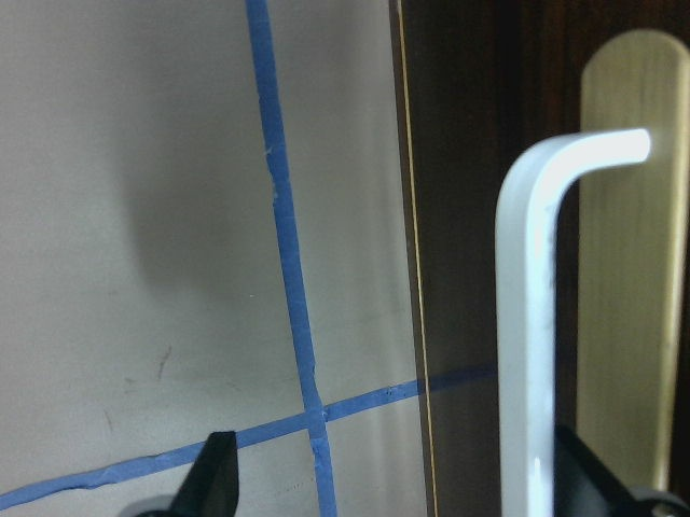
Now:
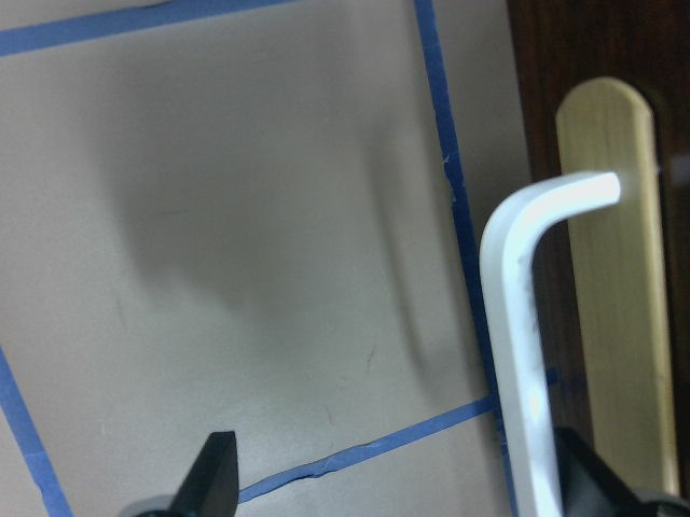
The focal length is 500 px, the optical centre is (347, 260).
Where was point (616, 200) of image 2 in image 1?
moved
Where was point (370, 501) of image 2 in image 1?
out of view
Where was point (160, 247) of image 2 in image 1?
out of view
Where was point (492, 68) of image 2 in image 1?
[329, 56]
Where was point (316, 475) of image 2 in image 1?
[90, 486]
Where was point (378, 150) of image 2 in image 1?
[187, 129]
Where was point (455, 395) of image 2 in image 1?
[264, 410]
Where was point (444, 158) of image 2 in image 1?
[267, 149]
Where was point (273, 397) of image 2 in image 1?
[40, 395]
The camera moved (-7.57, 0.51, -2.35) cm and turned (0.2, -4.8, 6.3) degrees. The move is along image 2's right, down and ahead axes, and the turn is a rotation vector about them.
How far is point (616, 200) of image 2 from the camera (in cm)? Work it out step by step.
Match in image 1: it moved, so can't triangulate
Estimated depth ≈ 15.3 cm
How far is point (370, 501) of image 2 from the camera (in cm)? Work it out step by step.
Match in image 1: out of view, so can't triangulate
Estimated depth ≈ 29.1 cm
